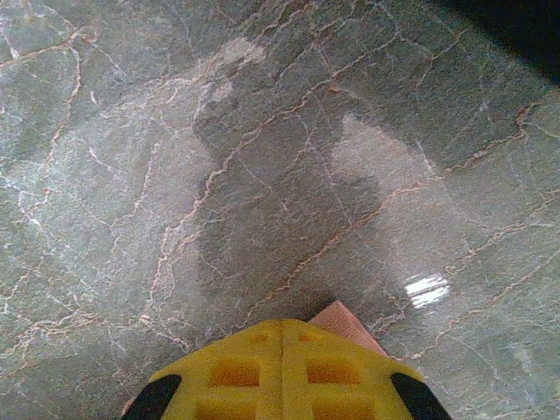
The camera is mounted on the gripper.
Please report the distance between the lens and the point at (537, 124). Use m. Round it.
Approximately 0.09 m.
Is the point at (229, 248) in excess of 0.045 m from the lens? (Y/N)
Y
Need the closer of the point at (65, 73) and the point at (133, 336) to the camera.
The point at (65, 73) is closer to the camera.
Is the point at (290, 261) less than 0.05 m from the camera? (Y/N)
N
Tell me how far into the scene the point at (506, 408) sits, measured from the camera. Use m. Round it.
0.12 m.
